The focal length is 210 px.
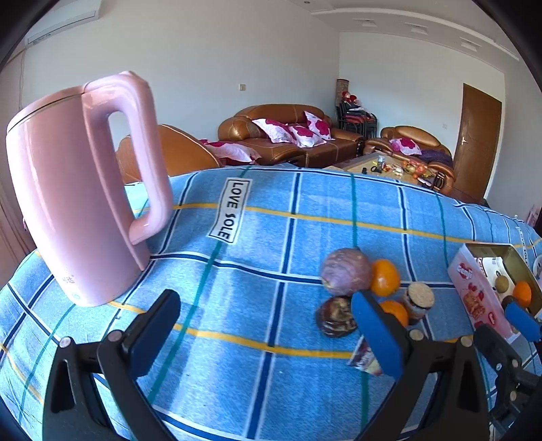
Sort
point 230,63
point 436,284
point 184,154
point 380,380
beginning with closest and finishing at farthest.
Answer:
point 380,380
point 436,284
point 184,154
point 230,63

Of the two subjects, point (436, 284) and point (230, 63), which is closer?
point (436, 284)

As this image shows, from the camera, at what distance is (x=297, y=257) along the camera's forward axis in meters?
0.222

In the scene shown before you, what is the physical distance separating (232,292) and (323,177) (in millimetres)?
192

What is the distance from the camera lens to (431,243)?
0.221m

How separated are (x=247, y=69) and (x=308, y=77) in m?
1.306

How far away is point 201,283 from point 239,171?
0.170 metres

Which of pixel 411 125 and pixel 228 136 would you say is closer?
pixel 228 136

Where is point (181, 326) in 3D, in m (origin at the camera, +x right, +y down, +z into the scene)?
(-0.073, 0.082, 0.156)

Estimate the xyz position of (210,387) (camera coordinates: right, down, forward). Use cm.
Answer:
(-3.8, 10.9, 11.2)

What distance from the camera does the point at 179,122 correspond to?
1.814 metres

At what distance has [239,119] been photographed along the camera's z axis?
2067 mm

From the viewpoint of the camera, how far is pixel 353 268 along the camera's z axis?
0.159 m

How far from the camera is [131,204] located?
0.990 feet

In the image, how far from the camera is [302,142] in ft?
7.022

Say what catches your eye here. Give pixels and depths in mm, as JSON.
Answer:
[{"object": "cork-topped jar", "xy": [418, 300], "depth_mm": 141}, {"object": "worktop", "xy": [271, 356], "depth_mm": 137}, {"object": "dark mottled fruit", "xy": [335, 317], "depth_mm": 147}, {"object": "large purple-brown fruit", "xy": [346, 275], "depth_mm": 159}, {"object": "orange", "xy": [384, 278], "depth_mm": 168}]

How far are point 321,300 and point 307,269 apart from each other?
1.61 inches

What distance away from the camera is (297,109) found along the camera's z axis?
2.561 m
